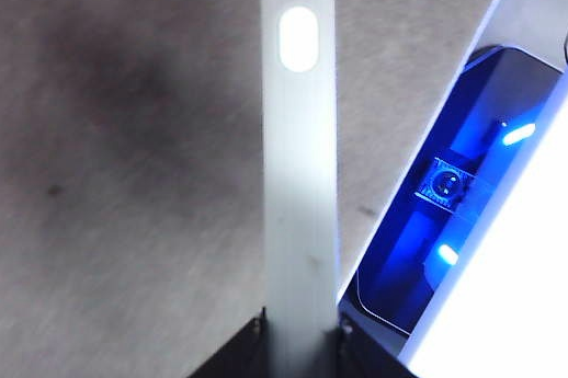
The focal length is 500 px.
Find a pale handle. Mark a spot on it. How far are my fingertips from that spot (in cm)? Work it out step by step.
Where the fingertips would meet: pixel (306, 349), depth ≈ 12.3 cm
Pale handle: pixel (298, 184), depth ≈ 11.3 cm
Ahead = object depth − fingertip depth = 11.3 − 12.3 = -1.0 cm
Right of the fingertips ≈ -0.2 cm
Down from the fingertips ≈ -4.0 cm
Total distance = √(ahead² + right² + down²) = √((-1.0)² + (-0.2)² + (-4.0)²) = 4.1 cm
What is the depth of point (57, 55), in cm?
24.8
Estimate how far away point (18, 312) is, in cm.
26.4
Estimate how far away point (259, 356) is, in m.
0.113
